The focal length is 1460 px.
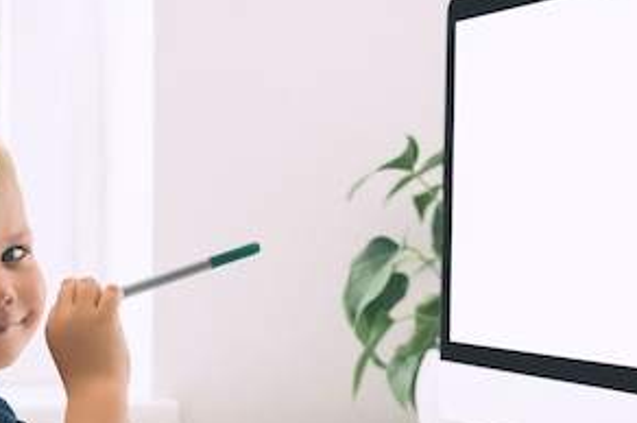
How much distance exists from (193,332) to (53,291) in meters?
0.33

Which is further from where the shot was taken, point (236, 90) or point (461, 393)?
point (236, 90)

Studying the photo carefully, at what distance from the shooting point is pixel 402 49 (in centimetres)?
211

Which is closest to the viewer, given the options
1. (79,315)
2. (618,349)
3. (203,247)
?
(79,315)

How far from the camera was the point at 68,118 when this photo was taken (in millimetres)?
2207

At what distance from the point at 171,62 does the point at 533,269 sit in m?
0.74

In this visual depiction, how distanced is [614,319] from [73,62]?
3.72ft

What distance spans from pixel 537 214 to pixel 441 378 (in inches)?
9.5

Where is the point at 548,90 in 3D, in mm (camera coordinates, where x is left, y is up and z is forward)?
(-220, 116, 1422)

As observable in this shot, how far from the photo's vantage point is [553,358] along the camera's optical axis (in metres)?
1.40

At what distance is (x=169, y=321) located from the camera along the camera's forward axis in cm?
198

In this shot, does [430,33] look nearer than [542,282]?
No

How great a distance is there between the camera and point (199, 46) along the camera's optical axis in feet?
6.57

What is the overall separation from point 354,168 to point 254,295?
230 millimetres

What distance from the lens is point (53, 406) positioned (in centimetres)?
192

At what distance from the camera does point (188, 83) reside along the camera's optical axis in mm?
1997

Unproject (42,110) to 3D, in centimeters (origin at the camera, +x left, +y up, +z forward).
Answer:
(41, 15, 220)

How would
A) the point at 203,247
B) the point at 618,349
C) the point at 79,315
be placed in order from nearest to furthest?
the point at 79,315 < the point at 618,349 < the point at 203,247

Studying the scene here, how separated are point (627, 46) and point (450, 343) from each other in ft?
1.31

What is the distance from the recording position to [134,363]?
6.70ft

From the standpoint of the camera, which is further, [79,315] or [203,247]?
[203,247]

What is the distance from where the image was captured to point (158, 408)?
6.35ft

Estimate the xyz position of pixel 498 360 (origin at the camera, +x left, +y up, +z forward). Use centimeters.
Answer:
(-18, -15, 148)
